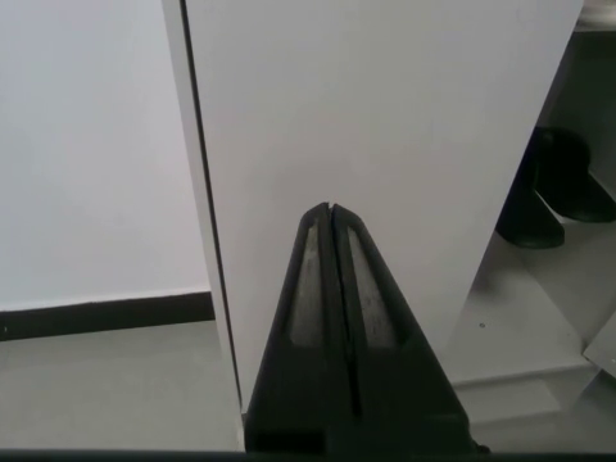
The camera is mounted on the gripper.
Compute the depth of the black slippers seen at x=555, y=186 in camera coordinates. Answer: Roughly 0.584 metres.
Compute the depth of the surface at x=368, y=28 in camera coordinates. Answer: Roughly 0.279 metres.
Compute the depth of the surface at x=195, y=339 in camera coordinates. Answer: Roughly 0.846 metres.
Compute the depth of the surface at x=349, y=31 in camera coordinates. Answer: Roughly 0.278 metres.
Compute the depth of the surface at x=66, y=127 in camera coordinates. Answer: Roughly 0.602 metres.
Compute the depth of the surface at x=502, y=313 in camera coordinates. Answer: Roughly 0.731 metres.
